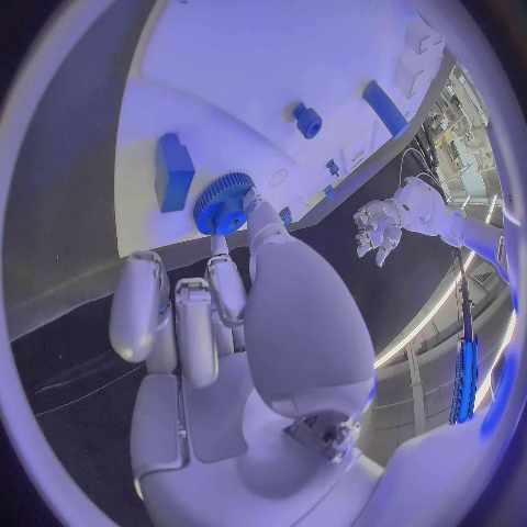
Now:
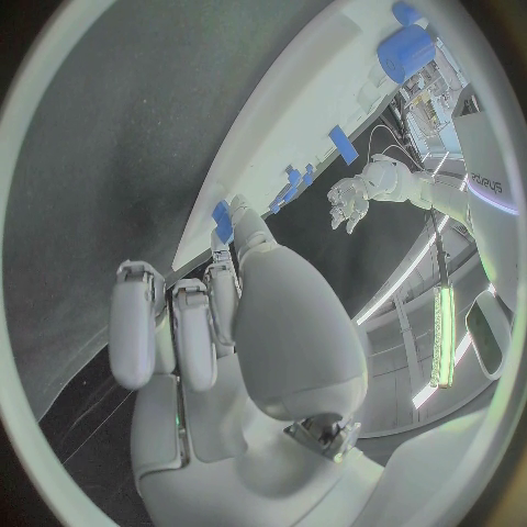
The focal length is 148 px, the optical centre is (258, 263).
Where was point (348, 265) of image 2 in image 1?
[365, 307]
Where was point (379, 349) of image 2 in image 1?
[385, 402]
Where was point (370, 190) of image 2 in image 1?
[403, 216]
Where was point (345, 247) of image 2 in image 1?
[363, 287]
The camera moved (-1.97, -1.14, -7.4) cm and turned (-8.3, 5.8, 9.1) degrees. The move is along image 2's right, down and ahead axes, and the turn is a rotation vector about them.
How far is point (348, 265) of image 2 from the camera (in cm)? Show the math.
In image 1: (365, 307)
Lens distortion: too large to triangulate
Depth by eye ≈ 110.8 cm
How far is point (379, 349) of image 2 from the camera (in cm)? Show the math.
In image 1: (385, 402)
Lens distortion: too large to triangulate
Depth by eye ≈ 218.8 cm
